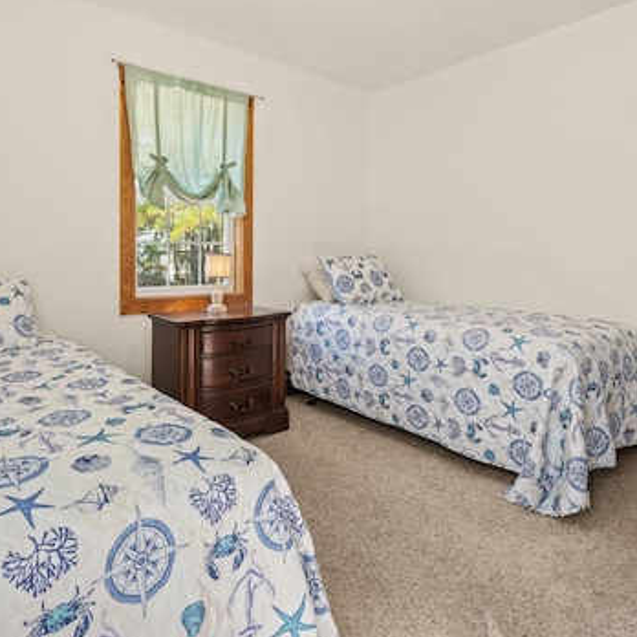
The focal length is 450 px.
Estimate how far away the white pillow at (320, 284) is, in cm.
351.4
